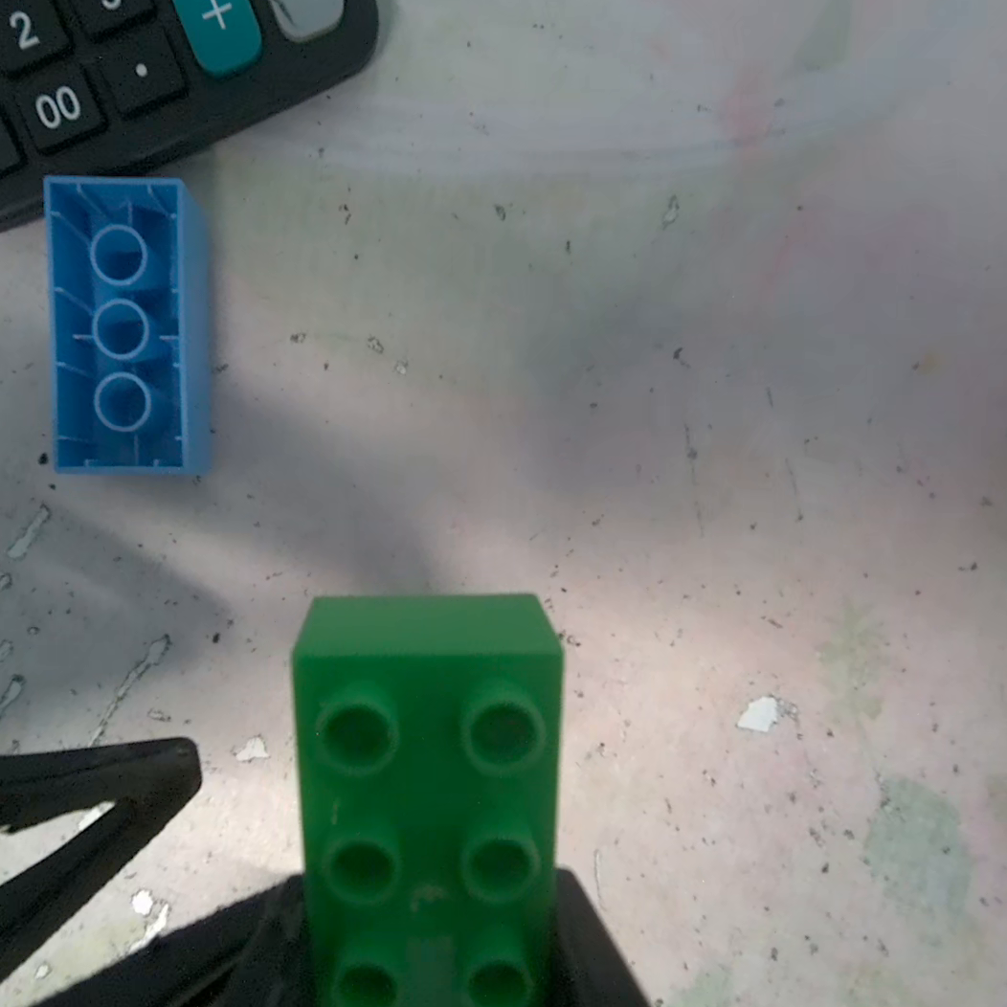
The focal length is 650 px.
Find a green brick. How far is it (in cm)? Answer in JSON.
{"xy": [479, 739], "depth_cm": 7.4}
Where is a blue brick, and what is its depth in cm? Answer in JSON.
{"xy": [128, 229], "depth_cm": 15.3}
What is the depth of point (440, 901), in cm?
7.8
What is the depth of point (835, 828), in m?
0.191
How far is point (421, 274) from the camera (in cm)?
17.7
